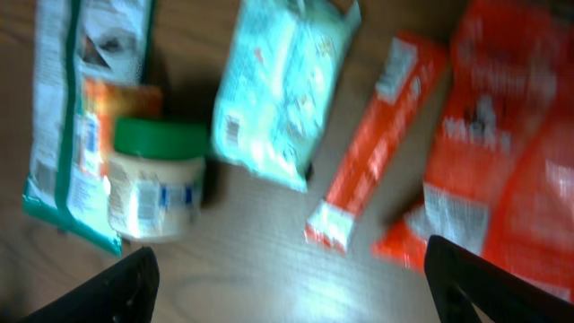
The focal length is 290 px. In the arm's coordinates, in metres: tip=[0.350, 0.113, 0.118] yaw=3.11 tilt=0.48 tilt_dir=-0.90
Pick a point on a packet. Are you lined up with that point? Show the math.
Packet: pixel (293, 34)
Going straight down, the gripper lands at: (338, 199)
Gap right in the picture ≈ -0.026 m
Gap up in the picture ≈ 0.109 m
Picture right, in the arm's axes = (cos(yaw), sin(yaw)) = (cos(3.11), sin(3.11)) = (-1.000, 0.032)
Picture up, in the arm's axes = (-sin(yaw), cos(yaw)) = (-0.032, -1.000)
Move = gap right · picture right + gap up · picture up = -0.026 · (-1.000, 0.032) + 0.109 · (-0.032, -1.000) = (0.023, -0.110) m
Goal = tip + move = (0.350, 0.113) + (0.023, -0.110) = (0.373, 0.003) m
Distance to move = √(0.023² + (-0.110)²) = 0.112 m
Lined up (within 0.02 m)? 0.112 ≥ 0.02, so no
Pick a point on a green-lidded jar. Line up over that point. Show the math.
Green-lidded jar: pixel (160, 147)
Going straight down, the gripper lands at: (338, 199)
Gap right in the picture ≈ -0.110 m
Gap up in the picture ≈ 0.037 m
Picture right, in the arm's axes = (cos(yaw), sin(yaw)) = (cos(3.11), sin(3.11)) = (-1.000, 0.032)
Picture up, in the arm's axes = (-sin(yaw), cos(yaw)) = (-0.032, -1.000)
Move = gap right · picture right + gap up · picture up = -0.110 · (-1.000, 0.032) + 0.037 · (-0.032, -1.000) = (0.109, -0.041) m
Goal = tip + move = (0.350, 0.113) + (0.109, -0.041) = (0.459, 0.072) m
Distance to move = √(0.109² + (-0.041)²) = 0.116 m
Lined up before moving (within 0.02 m)? 0.116 ≥ 0.02, so no
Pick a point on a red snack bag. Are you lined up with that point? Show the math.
Red snack bag: pixel (415, 67)
Going straight down, the gripper lands at: (338, 199)
Gap right in the picture ≈ 0.047 m
Gap up in the picture ≈ 0.087 m
Picture right, in the arm's axes = (cos(yaw), sin(yaw)) = (cos(3.11), sin(3.11)) = (-1.000, 0.032)
Picture up, in the arm's axes = (-sin(yaw), cos(yaw)) = (-0.032, -1.000)
Move = gap right · picture right + gap up · picture up = 0.047 · (-1.000, 0.032) + 0.087 · (-0.032, -1.000) = (-0.050, -0.085) m
Goal = tip + move = (0.350, 0.113) + (-0.050, -0.085) = (0.300, 0.028) m
Distance to move = √((-0.050)² + (-0.085)²) = 0.099 m
Lined up (within 0.02 m)? 0.099 ≥ 0.02, so no
